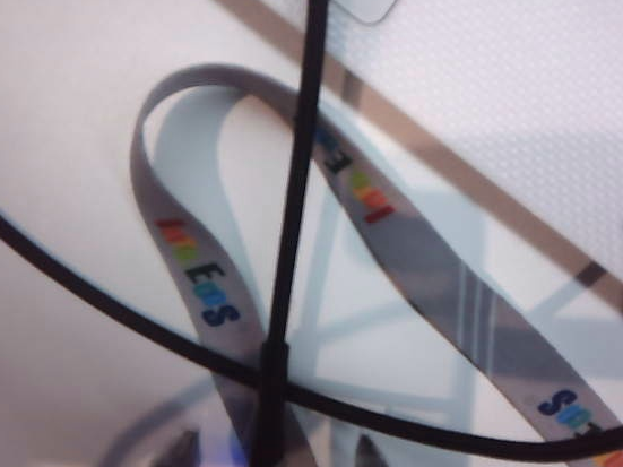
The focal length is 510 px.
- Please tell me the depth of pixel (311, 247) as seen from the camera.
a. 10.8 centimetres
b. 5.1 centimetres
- a
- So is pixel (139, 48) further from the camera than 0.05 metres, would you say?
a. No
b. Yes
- b
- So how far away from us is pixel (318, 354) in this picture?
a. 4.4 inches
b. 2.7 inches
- a
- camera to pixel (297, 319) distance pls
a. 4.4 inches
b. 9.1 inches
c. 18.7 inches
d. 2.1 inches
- a
